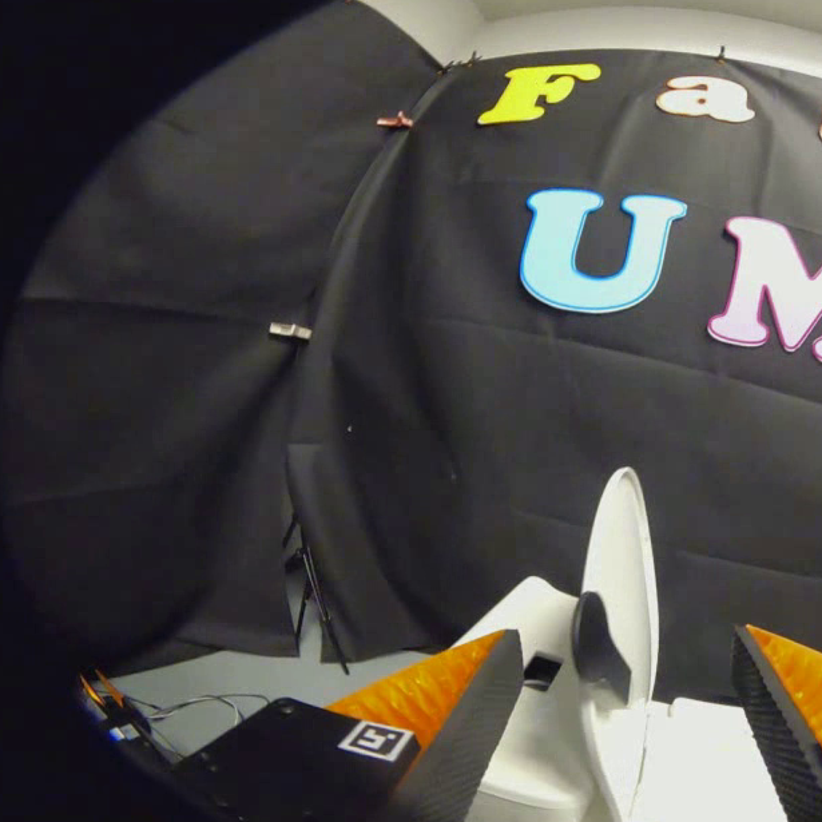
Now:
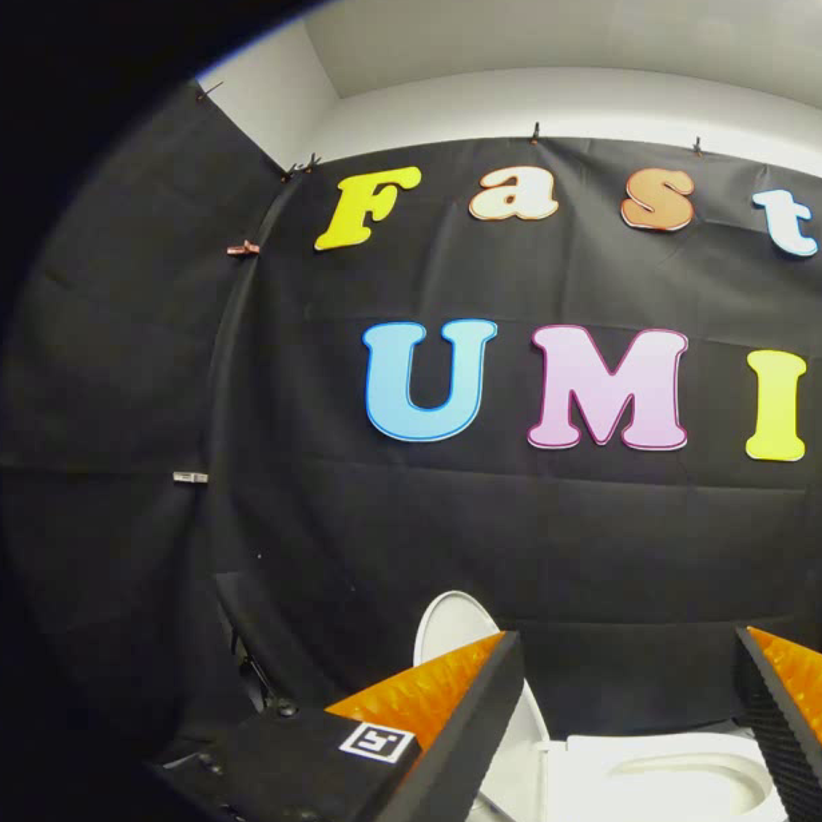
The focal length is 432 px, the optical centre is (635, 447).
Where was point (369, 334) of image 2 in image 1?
[536, 198]
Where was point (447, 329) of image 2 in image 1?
[628, 202]
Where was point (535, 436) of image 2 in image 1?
[716, 326]
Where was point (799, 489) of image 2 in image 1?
out of view
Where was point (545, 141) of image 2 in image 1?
[733, 62]
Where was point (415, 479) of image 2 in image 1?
[564, 353]
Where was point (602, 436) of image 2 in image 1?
[791, 342]
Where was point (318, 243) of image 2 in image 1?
[483, 118]
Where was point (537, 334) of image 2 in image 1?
[732, 222]
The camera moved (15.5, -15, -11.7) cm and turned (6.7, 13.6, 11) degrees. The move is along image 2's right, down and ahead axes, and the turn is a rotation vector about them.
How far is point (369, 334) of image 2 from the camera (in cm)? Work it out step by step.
Match in image 1: (536, 198)
Lens distortion: too large to triangulate
Depth ≈ 90.9 cm
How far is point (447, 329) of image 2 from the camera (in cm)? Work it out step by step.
Match in image 1: (628, 202)
Lens distortion: too large to triangulate
Depth ≈ 94.4 cm
